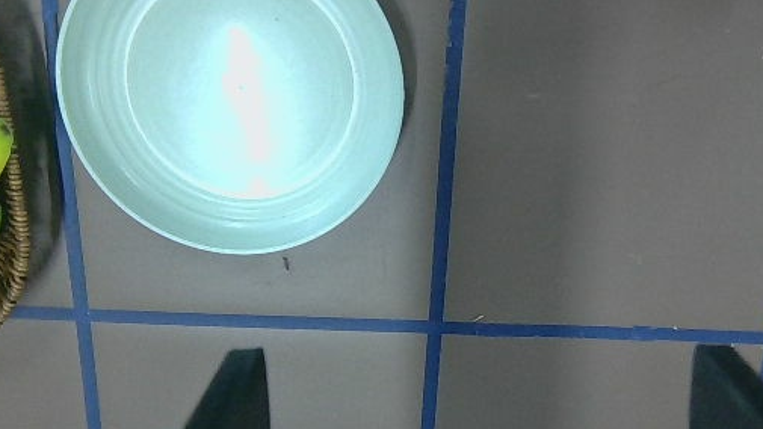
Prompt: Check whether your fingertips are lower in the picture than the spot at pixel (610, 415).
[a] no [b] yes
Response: [a]

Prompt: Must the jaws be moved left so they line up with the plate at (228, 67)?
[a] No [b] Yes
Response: [b]

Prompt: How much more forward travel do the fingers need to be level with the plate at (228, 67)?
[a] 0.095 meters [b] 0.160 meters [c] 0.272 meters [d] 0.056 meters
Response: [c]

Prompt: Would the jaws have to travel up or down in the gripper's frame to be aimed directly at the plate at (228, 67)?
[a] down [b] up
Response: [b]

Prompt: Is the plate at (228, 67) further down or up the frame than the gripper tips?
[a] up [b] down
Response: [a]

